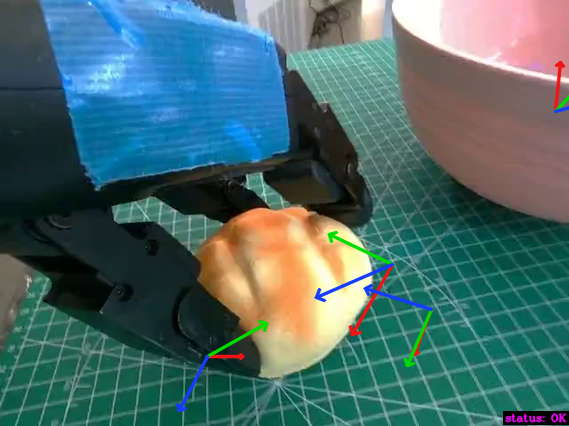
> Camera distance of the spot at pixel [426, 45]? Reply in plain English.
Approximately 137 mm.
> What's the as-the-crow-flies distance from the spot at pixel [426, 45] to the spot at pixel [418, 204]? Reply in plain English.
Around 95 mm, point to point.
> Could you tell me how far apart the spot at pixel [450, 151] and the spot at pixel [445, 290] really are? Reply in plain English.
That's roughly 66 mm.
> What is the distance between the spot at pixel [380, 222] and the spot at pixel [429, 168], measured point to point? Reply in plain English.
About 61 mm.
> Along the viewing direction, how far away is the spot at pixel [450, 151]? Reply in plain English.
Looks like 163 mm.
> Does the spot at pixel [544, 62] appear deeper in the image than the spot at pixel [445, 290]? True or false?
True
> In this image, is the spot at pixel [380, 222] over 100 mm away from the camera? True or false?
True
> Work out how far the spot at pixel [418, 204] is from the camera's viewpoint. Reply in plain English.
Roughly 205 mm.
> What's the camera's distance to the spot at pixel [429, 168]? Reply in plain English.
The spot at pixel [429, 168] sits about 228 mm away.
